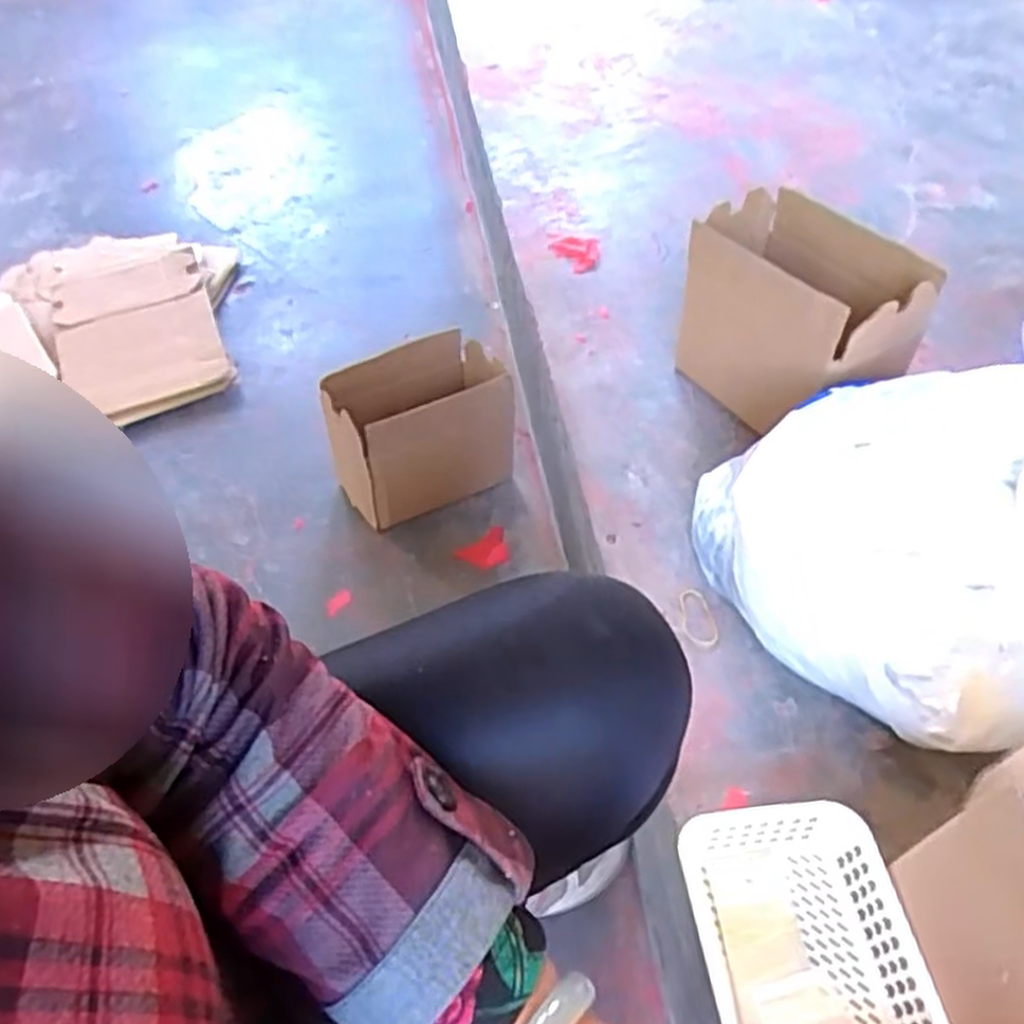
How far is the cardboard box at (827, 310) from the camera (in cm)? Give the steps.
Endpoints: (688, 242), (914, 357)
Real size ≈ 24.9 cm
Size in the image = sqrt((914 - 688)^2 + (357 - 242)^2) = 254 px
Focal length ≈ 810 px
Depth = focal length * real size / size in the image = 810 * 24.9 / 254 = 79.4 cm
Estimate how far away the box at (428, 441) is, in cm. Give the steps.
Endpoints: (332, 461), (514, 389)
Real size ≈ 24.5 cm
Size in the image = sqrt((514 - 332)^2 + (461 - 389)^2) = 196 px
Depth = focal length * real size / size in the image = 810 * 24.5 / 196 = 101.2 cm
